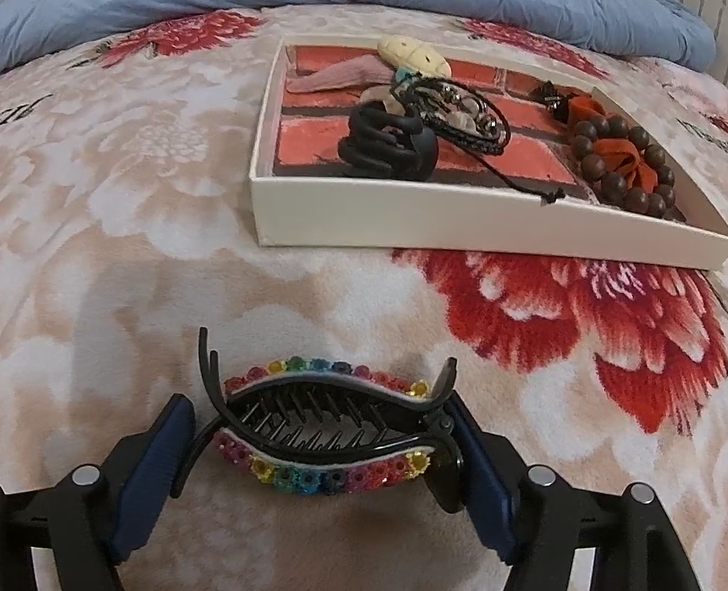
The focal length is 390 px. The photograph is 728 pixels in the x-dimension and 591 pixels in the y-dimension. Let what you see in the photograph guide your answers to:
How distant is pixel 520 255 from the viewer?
0.18 m

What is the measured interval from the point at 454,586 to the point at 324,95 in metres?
0.29

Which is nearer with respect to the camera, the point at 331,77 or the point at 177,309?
the point at 177,309

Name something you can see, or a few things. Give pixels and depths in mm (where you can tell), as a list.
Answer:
- floral blanket (62, 251): 144 mm
- rainbow hair clip (325, 433): 103 mm
- white tray (469, 227): 157 mm
- brown bead bracelet (625, 165)
- dark cord bracelet (462, 110)

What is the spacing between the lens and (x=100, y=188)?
0.17 m

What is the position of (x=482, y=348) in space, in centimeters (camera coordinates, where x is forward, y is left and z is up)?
(14.4, -4.6, -2.0)

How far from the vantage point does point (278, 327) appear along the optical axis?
138mm

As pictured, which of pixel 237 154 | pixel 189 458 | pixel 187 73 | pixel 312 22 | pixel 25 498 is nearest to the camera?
pixel 25 498

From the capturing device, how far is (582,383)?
0.14 meters

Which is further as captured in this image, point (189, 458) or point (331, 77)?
point (331, 77)

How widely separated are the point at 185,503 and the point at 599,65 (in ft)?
2.81

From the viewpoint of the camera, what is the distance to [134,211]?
0.532 feet

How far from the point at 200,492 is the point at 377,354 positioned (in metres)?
0.08

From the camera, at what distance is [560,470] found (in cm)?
11.5

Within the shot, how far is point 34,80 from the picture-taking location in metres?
0.34

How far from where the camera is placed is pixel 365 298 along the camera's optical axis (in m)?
0.15

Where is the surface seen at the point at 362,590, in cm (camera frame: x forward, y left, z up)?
(8.7, -0.3, -8.4)

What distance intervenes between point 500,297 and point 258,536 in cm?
13.0
